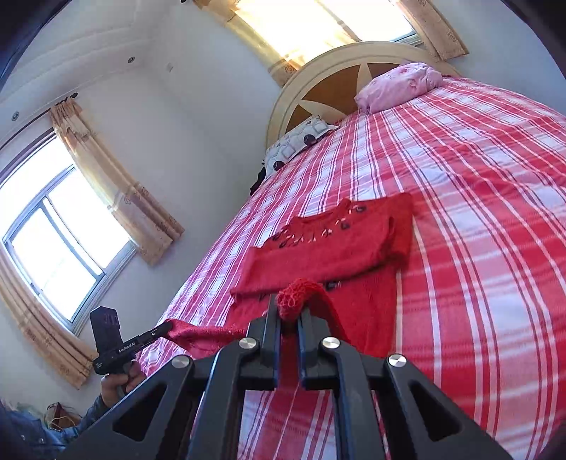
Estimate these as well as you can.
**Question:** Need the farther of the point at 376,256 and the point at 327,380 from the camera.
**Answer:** the point at 376,256

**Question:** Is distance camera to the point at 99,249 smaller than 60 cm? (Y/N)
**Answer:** N

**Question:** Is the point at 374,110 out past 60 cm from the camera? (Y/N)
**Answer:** Y

